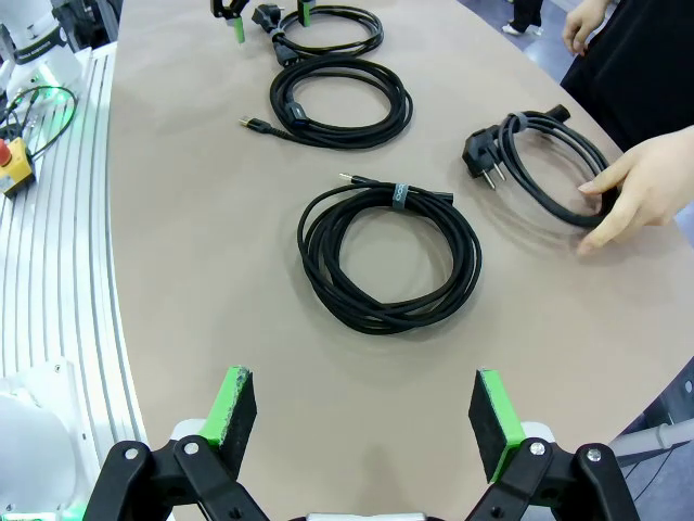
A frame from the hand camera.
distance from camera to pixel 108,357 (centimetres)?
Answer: around 40.7 centimetres
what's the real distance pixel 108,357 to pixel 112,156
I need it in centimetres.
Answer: around 23.8 centimetres
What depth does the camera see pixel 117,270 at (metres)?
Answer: around 0.304 metres
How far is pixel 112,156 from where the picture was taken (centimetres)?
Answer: around 36.8 centimetres
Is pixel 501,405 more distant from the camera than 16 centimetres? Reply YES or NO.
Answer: NO
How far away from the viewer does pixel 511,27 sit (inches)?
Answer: around 90.3 inches
